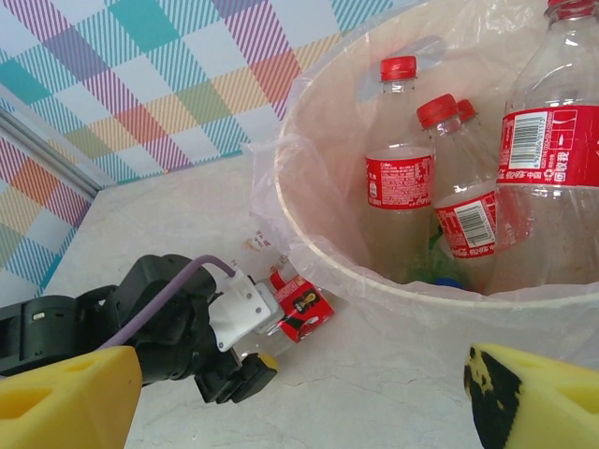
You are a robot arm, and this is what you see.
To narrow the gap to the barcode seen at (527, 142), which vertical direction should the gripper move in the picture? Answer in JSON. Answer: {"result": "up"}
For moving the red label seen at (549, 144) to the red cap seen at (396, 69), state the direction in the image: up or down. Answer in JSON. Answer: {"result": "up"}
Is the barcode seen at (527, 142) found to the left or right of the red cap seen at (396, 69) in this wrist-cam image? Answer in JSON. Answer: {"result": "right"}
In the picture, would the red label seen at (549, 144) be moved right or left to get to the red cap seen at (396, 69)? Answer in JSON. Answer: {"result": "left"}
